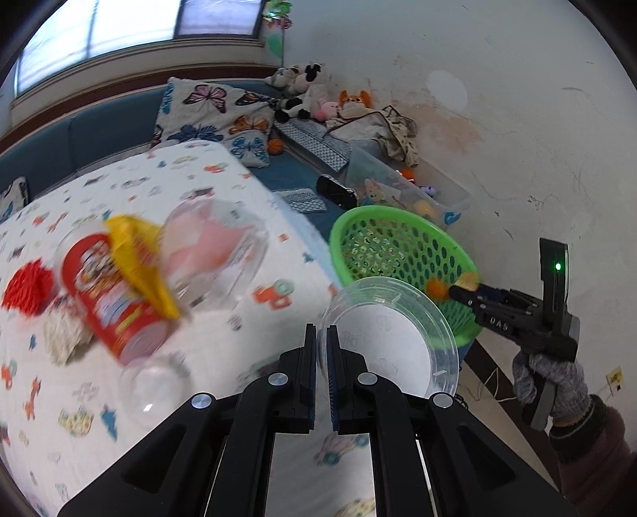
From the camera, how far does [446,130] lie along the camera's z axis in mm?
752

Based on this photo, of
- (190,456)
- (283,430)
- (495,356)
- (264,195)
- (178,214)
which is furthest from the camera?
(495,356)

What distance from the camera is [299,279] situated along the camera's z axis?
0.27 metres

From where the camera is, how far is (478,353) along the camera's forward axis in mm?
955

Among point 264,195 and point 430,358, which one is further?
point 264,195

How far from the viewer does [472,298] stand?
0.23m

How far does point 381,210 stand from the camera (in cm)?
40.9

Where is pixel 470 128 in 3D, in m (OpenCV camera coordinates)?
(0.570, -0.534, 0.670)

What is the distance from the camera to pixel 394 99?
2.800 feet

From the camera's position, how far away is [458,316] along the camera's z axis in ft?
1.17

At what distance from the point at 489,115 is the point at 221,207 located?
0.94 m

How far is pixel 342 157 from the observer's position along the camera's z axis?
0.93m

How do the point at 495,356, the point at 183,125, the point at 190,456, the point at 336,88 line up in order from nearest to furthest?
the point at 190,456
the point at 183,125
the point at 495,356
the point at 336,88

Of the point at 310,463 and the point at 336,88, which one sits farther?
the point at 336,88

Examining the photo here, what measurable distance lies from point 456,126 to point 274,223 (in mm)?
861

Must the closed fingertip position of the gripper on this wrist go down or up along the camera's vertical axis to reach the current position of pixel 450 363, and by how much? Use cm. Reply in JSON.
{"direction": "down", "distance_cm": 2.5}

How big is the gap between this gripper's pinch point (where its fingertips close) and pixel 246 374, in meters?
0.10

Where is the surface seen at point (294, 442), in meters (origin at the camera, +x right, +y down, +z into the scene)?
(-0.019, 0.138, 0.162)

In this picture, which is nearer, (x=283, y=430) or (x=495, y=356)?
(x=283, y=430)

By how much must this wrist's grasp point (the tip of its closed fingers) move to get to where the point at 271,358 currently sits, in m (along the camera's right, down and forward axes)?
(-0.041, 0.043, 0.076)

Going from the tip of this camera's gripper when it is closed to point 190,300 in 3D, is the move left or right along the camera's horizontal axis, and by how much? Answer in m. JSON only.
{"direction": "left", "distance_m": 0.116}

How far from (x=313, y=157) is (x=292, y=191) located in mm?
260

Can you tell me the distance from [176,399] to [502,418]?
143.1 cm

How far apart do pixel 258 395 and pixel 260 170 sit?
3.532ft

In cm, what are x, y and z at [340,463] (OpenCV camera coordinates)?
(1.9, 15.8, 15.6)

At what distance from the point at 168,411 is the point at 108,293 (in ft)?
0.34

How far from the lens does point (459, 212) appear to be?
2.373 ft
